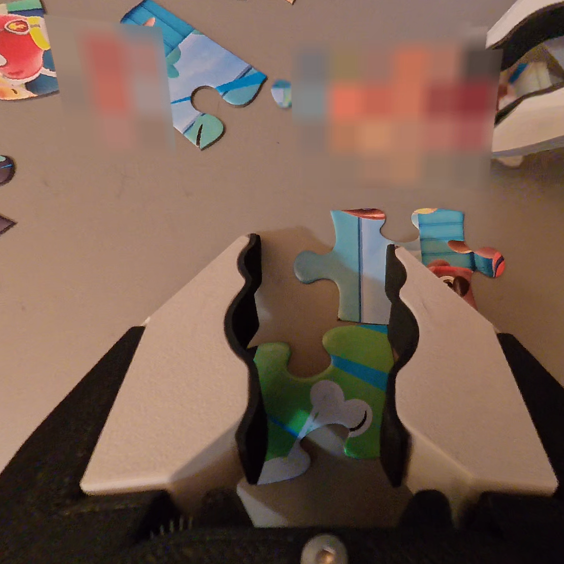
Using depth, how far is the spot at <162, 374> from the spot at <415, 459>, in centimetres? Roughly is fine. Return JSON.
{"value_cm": 5}
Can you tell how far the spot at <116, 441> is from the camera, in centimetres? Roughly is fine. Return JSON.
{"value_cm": 7}
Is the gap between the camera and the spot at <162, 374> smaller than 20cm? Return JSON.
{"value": true}
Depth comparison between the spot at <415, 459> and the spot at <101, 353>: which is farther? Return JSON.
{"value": "spot at <101, 353>"}
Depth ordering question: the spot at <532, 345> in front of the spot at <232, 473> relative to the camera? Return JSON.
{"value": false}
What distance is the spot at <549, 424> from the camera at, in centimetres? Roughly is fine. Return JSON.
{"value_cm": 7}
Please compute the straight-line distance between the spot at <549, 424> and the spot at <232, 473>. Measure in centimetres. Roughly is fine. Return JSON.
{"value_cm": 6}
